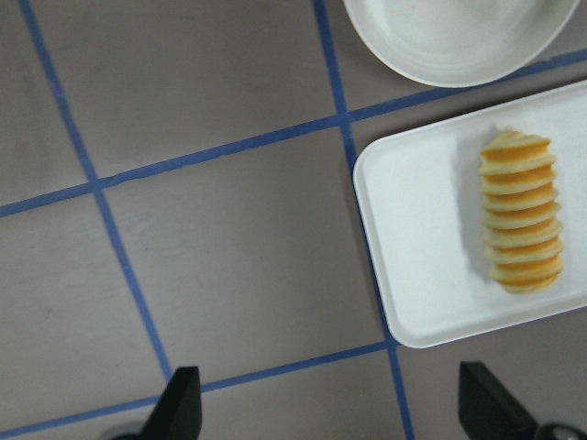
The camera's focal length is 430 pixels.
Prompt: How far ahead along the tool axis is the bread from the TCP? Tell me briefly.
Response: 8.2 in along the approach axis.

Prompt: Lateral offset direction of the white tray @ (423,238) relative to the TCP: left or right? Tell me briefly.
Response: I'd say right.

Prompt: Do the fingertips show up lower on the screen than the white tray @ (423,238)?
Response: Yes.

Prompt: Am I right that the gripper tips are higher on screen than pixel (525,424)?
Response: Yes.

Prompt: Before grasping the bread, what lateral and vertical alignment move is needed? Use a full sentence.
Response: Move 7.0 in right and 1.7 in up to align with the bread.

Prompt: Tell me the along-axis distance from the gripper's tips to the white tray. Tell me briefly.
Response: About 10.1 in along the axis.

